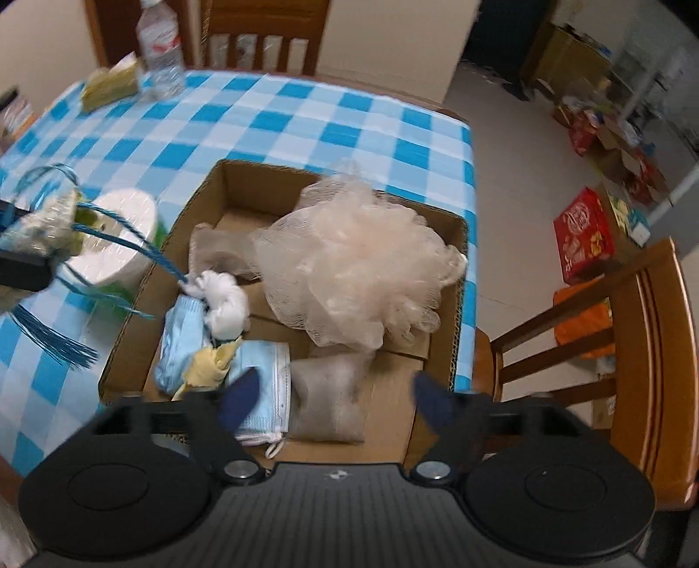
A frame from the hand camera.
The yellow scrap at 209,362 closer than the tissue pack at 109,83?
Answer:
yes
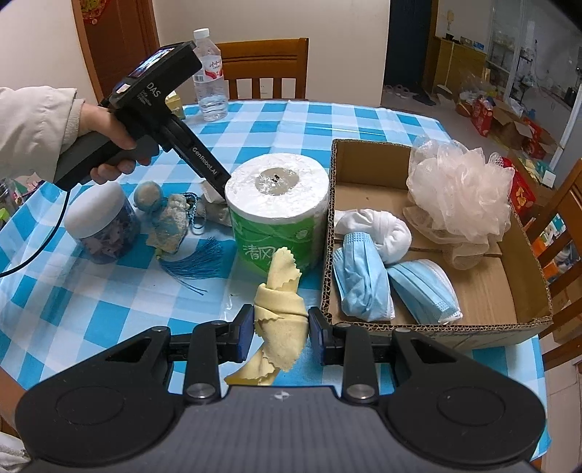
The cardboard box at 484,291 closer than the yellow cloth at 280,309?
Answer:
no
